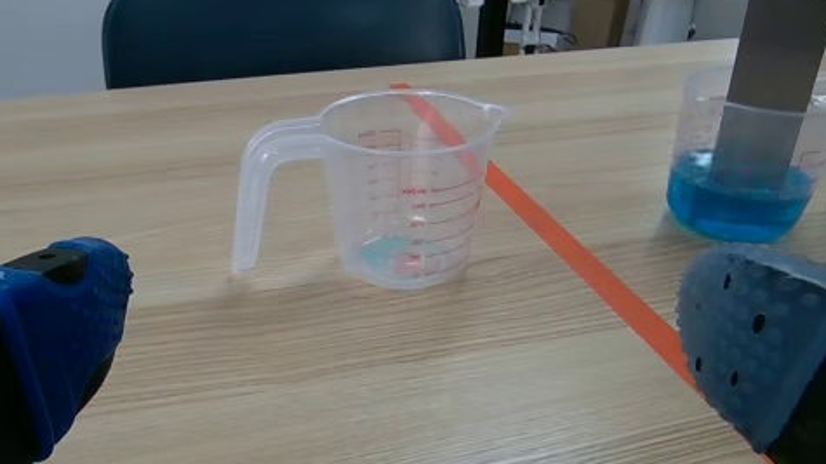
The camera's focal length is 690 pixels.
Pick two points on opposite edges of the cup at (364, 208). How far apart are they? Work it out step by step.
Real size ≈ 10.5 cm
Opposite edges: (357, 275), (378, 92)
Apparent size = √((378 − 357)² + (275 − 92)²) = 184 px
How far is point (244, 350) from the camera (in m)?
0.330
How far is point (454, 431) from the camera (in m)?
0.284
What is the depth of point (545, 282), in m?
0.379
